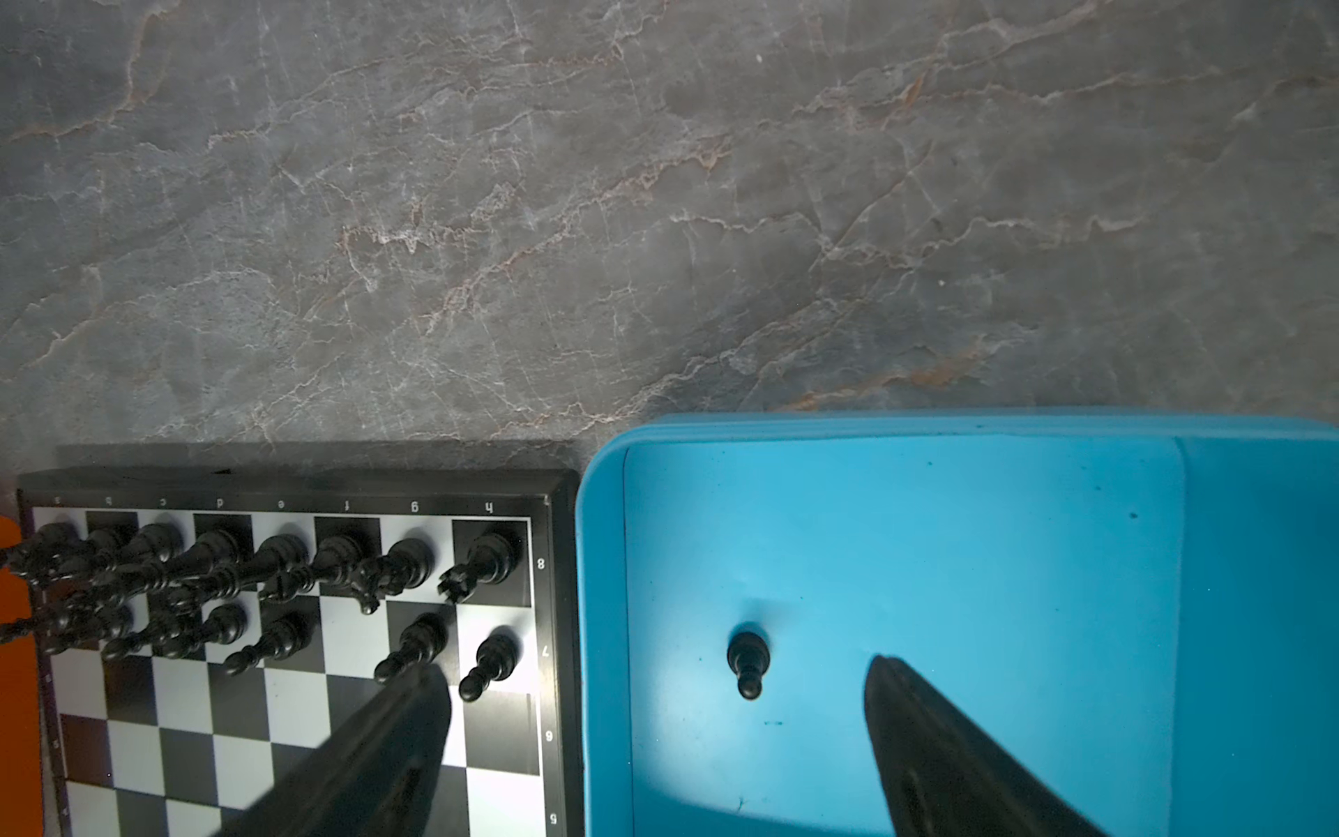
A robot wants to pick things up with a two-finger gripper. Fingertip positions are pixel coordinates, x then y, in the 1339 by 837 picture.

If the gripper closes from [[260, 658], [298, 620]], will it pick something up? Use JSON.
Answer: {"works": true}

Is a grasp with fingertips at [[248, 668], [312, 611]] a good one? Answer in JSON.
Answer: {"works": true}

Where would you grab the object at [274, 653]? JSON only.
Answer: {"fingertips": [[276, 610], [281, 674]]}

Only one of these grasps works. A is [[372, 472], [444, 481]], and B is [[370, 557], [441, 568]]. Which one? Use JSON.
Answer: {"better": "B", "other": "misses"}

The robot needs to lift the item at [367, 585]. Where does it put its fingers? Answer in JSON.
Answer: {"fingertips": [[371, 517], [439, 614]]}

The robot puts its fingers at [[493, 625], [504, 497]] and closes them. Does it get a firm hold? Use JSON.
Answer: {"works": true}

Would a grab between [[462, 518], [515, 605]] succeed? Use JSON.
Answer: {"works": true}

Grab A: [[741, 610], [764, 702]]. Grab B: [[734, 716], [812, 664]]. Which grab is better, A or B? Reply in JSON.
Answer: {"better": "A", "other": "slips"}

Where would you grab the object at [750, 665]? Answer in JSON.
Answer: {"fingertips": [[741, 732], [756, 578]]}

